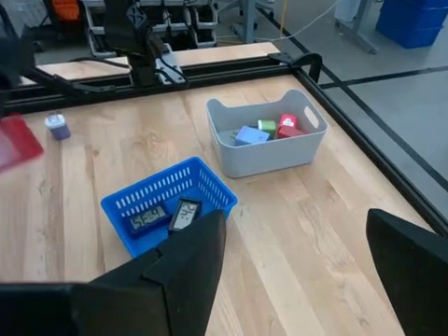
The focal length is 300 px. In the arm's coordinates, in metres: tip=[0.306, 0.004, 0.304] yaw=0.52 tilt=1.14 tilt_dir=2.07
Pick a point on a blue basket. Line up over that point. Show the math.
Blue basket: at (189, 181)
Going straight down, the gripper lands: below the image
Offset right in the image ≈ -0.123 m
Offset up in the image ≈ 0.265 m
Image right, in the arm's axes = (cos(yaw), sin(yaw)) = (cos(0.52), sin(0.52)) = (0.868, 0.497)
Image up, in the arm's axes = (-sin(yaw), cos(yaw)) = (-0.497, 0.868)
Move = offset right · image right + offset up · image up = -0.123 · (0.868, 0.497) + 0.265 · (-0.497, 0.868) = (-0.238, 0.169) m
New position = tip + move = (0.306, 0.004) + (-0.238, 0.169) = (0.068, 0.173) m
Distance to move = √((-0.238)² + 0.169²) = 0.292 m
Already lined up (within 0.02 m)? 0.292 ≥ 0.02, so no
